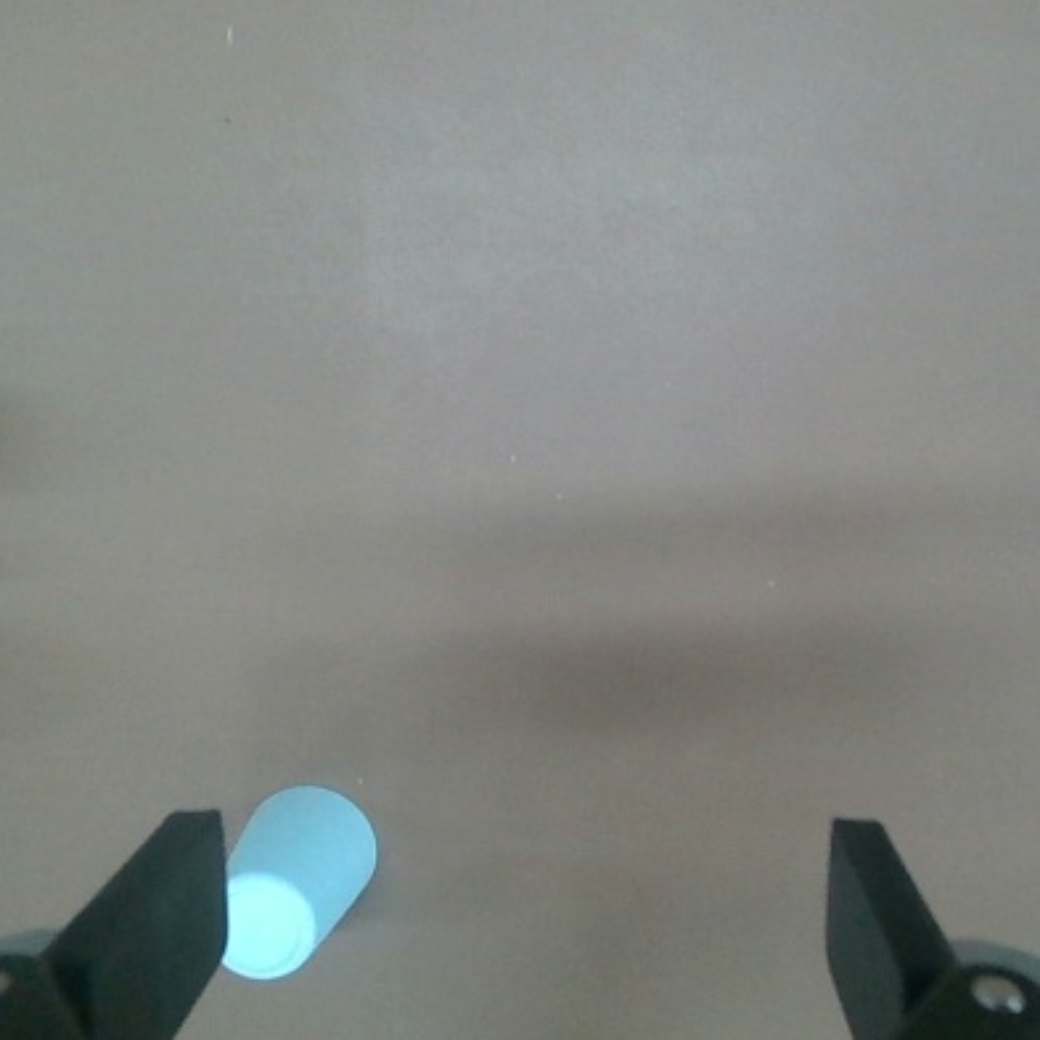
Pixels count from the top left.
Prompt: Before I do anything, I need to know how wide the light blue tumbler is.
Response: 6.6 cm

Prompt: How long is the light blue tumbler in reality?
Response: 10.3 cm

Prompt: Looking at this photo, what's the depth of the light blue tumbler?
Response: 51.3 cm

